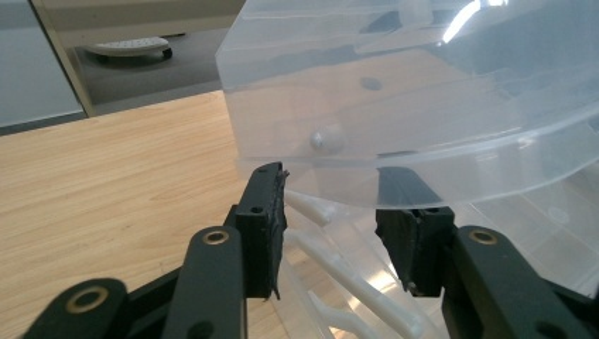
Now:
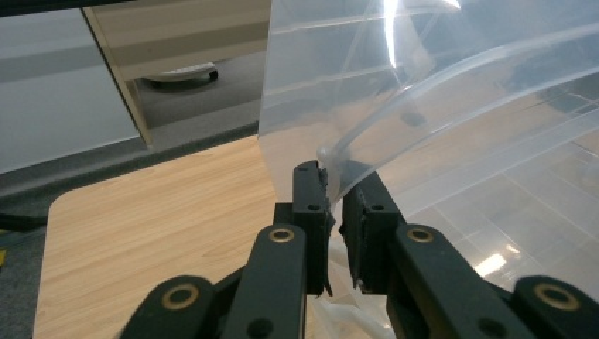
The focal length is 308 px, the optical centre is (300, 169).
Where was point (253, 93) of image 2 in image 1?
[210, 74]
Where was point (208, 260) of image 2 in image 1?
[157, 203]
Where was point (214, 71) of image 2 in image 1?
[168, 49]
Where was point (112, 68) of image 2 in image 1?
[48, 32]
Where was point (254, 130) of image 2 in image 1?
hidden
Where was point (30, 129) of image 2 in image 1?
out of view
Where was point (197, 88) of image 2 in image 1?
[148, 65]
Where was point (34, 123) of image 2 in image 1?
out of view
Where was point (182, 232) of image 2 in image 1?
[129, 177]
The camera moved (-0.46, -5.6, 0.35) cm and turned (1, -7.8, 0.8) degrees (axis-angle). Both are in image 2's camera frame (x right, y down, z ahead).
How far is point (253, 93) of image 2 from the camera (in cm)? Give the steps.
Match in image 1: (210, 74)
Lens distortion: small
Without the rotation = (210, 74) rotated by (-1, 7.8, -0.8) degrees = (253, 84)
Disparity in y = 84 - 93 = -9 px, too small to triangulate
Depth ≈ 175.7 cm
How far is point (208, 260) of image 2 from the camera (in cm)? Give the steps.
Match in image 1: (157, 203)
Lens distortion: small
Without the rotation = (157, 203) rotated by (-1, 7.8, -0.8) degrees = (205, 208)
Disparity in y = 208 - 260 = -52 px
Pixels from centre = 208 - 169 = 39 px
Depth = (focal length * move down - pixels from centre * move ahead) / disparity = (308 * (-5.6) - 39 * 0.35) / (-52) = (-1724.8 - 13.65) / (-52) = -1738.45 / (-52) = 33.4 cm
